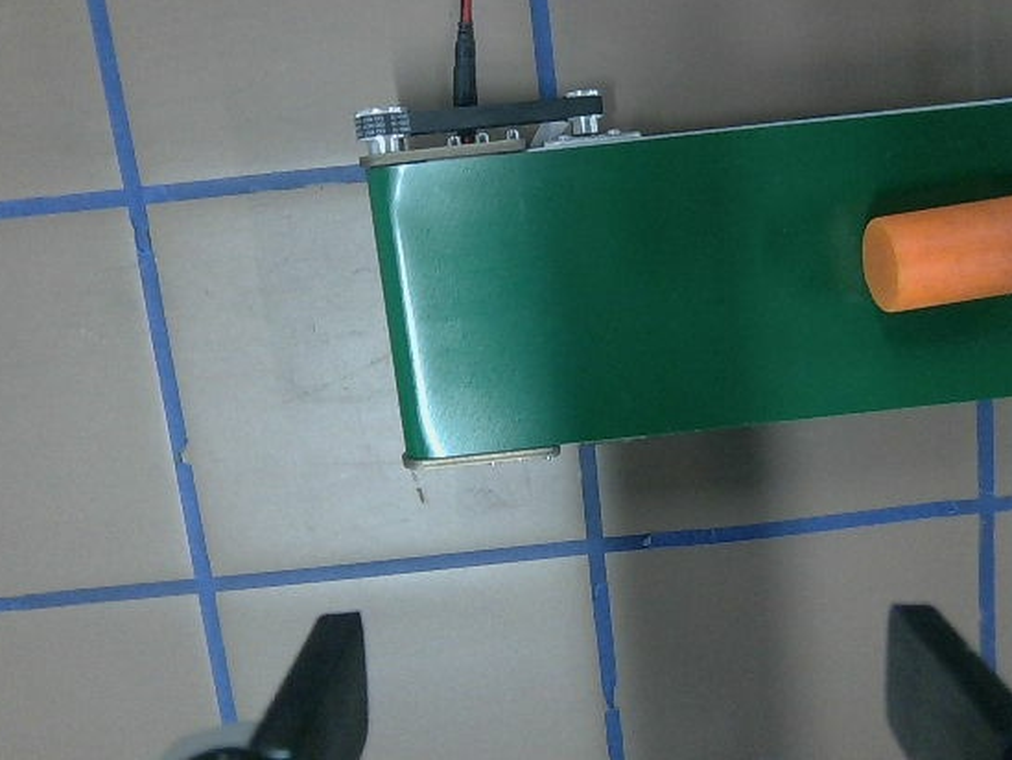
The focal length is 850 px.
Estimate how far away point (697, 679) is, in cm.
53.8
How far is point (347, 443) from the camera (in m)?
0.508
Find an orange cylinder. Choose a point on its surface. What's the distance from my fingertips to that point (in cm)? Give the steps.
Where the fingertips would meet: pixel (618, 627), depth ≈ 16.0 cm
Orange cylinder: pixel (1003, 244), depth ≈ 38.7 cm
Ahead = object depth - fingertip depth = 38.7 - 16.0 = 22.7 cm
Right of the fingertips ≈ 19.2 cm
Down from the fingertips ≈ -9.2 cm
Straight-line distance = √(ahead² + right² + down²) = √(22.7² + 19.2² + (-9.2)²) = 31.1 cm
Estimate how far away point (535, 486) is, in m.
0.515
